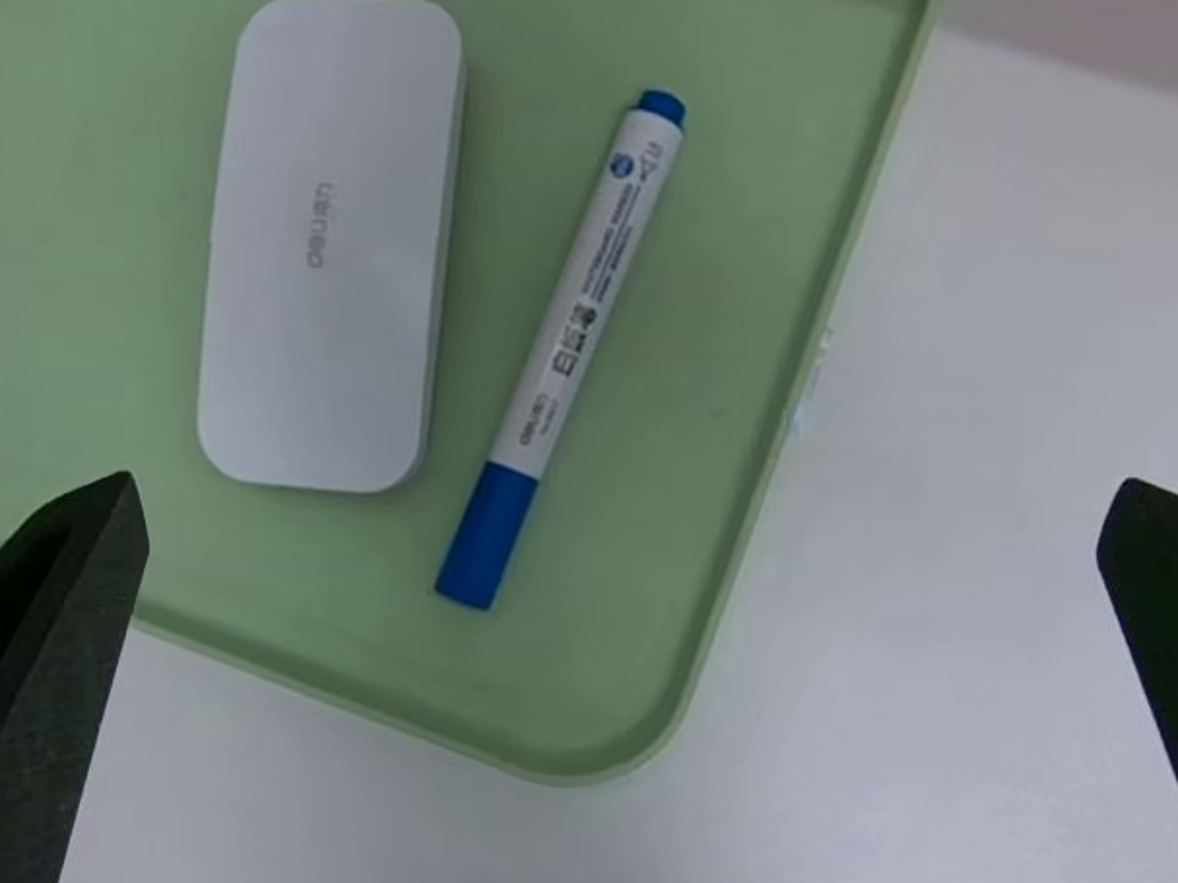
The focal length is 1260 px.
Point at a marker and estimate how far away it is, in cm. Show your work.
Location: (658, 119)
Edges: (461, 601), (668, 93)
Span in the image = sqrt((668 - 461)**2 + (601 - 93)**2) = 549 px
Actual span ~ 14.5 cm
Distance from the camera = focal length * actual span / span in the image = 1260 * 14.5 / 549 = 33.3 cm
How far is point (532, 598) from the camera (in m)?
0.346
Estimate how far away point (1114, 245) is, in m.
0.328
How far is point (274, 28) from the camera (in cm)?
33.3
